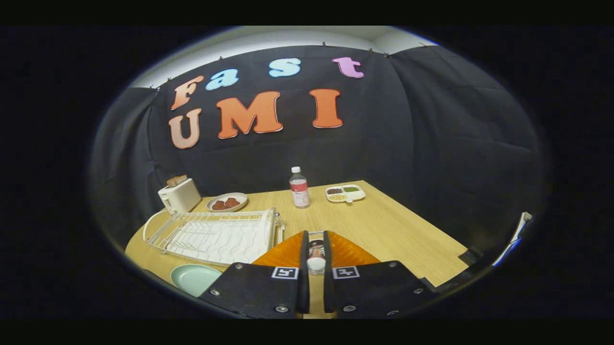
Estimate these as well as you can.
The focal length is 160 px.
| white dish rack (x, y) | (216, 235) |
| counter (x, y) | (393, 230) |
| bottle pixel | (299, 188) |
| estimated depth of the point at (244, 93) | 65 cm |
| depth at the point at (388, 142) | 80 cm |
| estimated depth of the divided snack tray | 65 cm |
